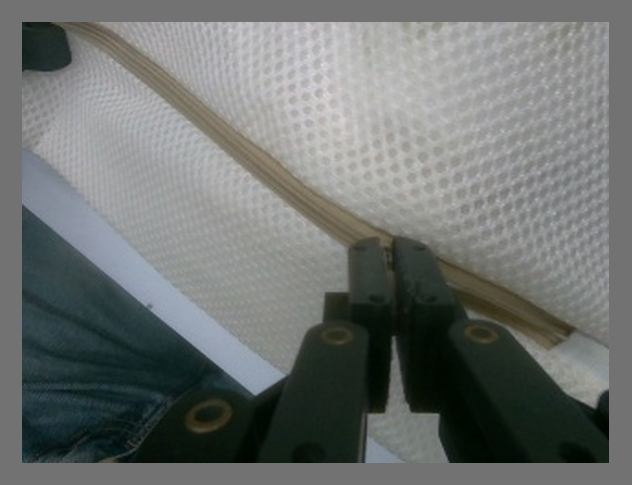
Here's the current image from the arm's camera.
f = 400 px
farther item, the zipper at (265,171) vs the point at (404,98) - the zipper at (265,171)
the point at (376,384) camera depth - 8 centimeters
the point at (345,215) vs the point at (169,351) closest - the point at (345,215)
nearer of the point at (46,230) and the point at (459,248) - the point at (459,248)
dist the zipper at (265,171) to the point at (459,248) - 7 centimeters
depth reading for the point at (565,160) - 9 centimeters
